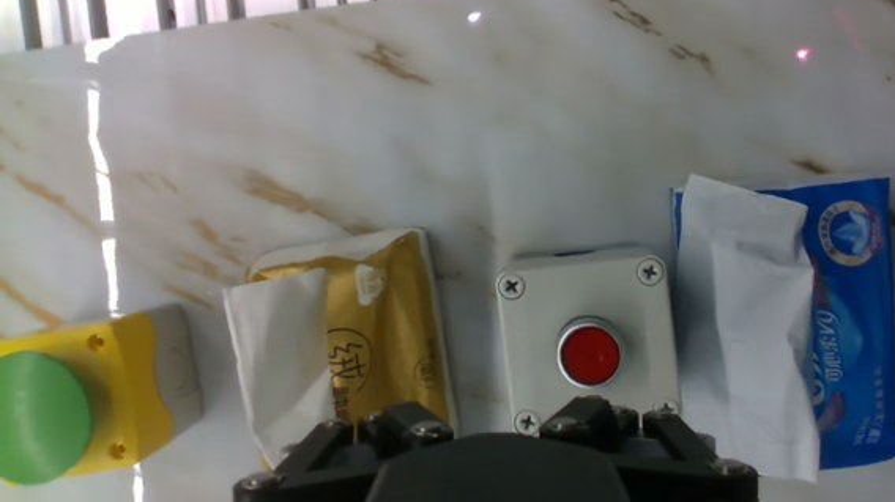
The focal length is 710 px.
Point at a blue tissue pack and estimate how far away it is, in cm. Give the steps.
Location: (848, 370)
Edge pixels: (824, 185), (858, 464)
Size in the image = sqrt((858 - 824)**2 + (464 - 185)**2) = 281 px
Physical size ~ 13.5 cm
Distance from the camera = focal length * physical size / size in the image = 710 * 13.5 / 281 = 34.1 cm
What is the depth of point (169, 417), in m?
0.366
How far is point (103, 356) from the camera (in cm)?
33.6
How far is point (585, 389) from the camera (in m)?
0.308
